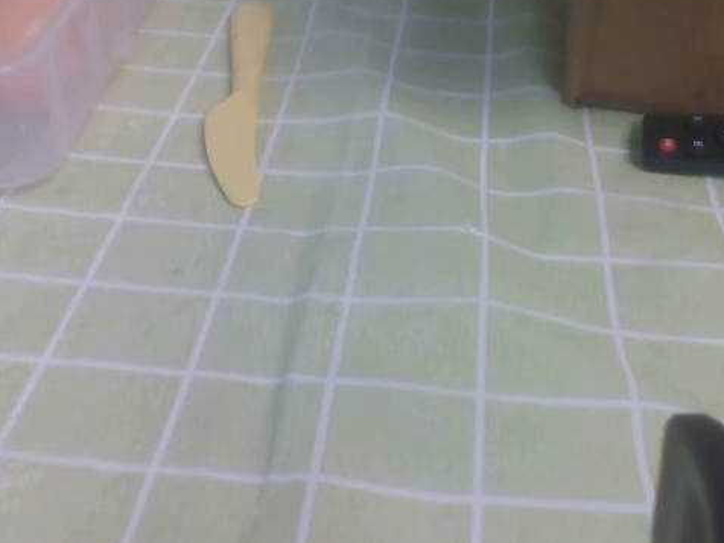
Query: Of the two, pixel <81, 280> and pixel <336, 457>, which is closest to the camera? Format: JSON
Result: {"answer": "pixel <336, 457>"}
Query: Of pixel <625, 335> and pixel <254, 227>, which one is farther from the camera? Format: JSON
Result: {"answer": "pixel <254, 227>"}
Query: What is the true 3D distance from pixel <81, 280> to pixel <96, 347> in centimeters? Format: JSON
Result: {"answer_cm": 3.7}
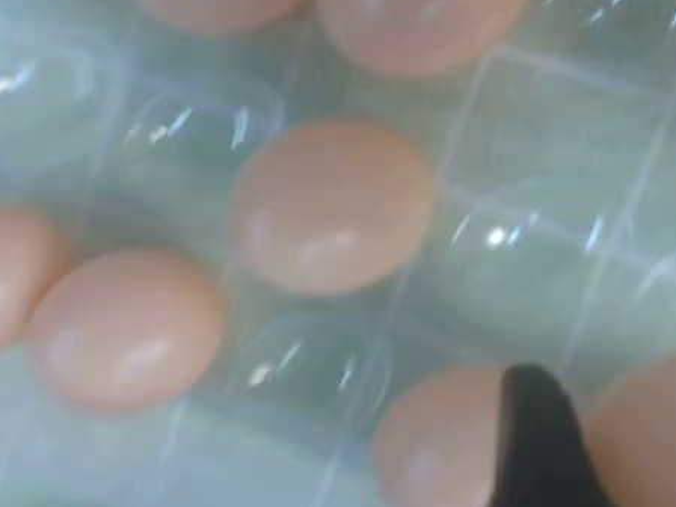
Query: Of the two, the dimpled wells at <506, 251> and pixel <29, 445>, which is closest to the camera? Format: JSON
Result: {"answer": "dimpled wells at <506, 251>"}
Query: Of pixel <537, 156> and pixel <151, 474>, which one is farther from the camera? Format: JSON
Result: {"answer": "pixel <151, 474>"}
Query: What is the true 3D distance from the dimpled wells at <506, 251> to pixel <29, 445> in centimeters? Format: JSON
Result: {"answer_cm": 15.5}
